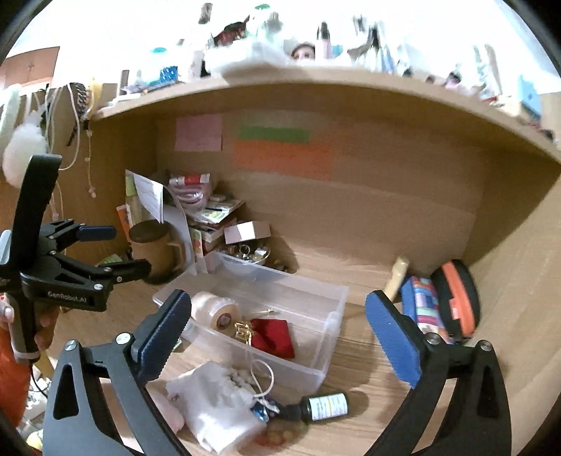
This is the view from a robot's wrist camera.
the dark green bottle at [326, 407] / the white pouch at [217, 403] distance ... 12 cm
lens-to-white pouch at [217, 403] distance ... 18 cm
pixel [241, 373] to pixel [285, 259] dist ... 28 cm
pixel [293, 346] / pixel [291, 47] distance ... 52 cm
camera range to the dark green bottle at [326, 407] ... 18 cm
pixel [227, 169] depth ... 46 cm
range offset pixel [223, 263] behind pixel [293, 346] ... 10 cm
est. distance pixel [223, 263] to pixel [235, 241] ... 5 cm
